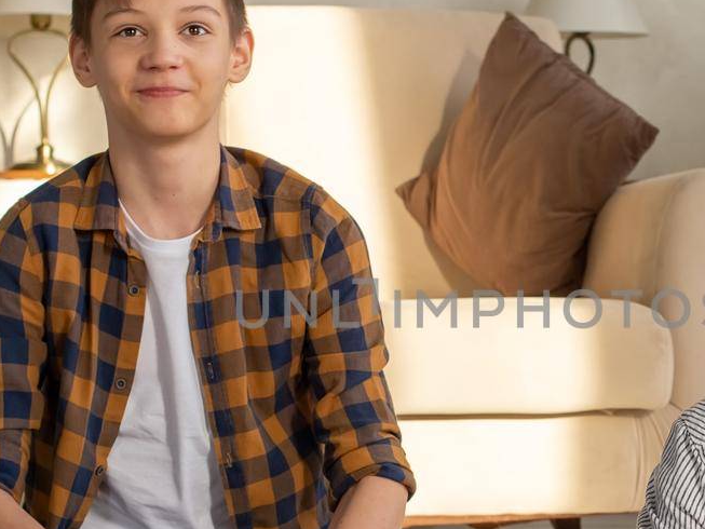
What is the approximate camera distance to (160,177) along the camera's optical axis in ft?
5.10

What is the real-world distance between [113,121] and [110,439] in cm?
29

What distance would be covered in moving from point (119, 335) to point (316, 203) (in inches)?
8.7

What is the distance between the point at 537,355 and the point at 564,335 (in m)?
0.05

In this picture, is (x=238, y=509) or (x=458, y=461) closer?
(x=238, y=509)

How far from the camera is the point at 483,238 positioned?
273 cm

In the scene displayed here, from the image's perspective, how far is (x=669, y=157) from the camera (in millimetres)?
3912

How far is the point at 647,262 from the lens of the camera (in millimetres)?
2490

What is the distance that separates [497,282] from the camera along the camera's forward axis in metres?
2.74

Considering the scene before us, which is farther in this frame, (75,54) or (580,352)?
(580,352)

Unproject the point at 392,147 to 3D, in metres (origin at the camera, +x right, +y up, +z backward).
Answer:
(0.07, 0.20, -2.91)

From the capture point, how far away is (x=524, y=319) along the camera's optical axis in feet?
7.79

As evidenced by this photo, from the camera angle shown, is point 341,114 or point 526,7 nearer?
point 341,114

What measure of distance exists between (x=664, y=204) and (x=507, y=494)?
1.63ft

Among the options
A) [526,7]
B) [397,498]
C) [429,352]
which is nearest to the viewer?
[397,498]

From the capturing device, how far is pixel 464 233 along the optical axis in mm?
2754

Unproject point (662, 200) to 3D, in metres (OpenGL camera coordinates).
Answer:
(0.47, 0.10, -2.49)

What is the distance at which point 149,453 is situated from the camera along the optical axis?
1.54m

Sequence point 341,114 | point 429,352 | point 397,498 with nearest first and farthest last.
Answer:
point 397,498, point 429,352, point 341,114

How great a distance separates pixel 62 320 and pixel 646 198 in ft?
4.12

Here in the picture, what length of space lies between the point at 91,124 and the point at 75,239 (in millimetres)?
2468

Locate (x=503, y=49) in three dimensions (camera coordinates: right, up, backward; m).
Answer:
(0.26, 0.36, -2.82)

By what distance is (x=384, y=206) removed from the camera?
2898mm
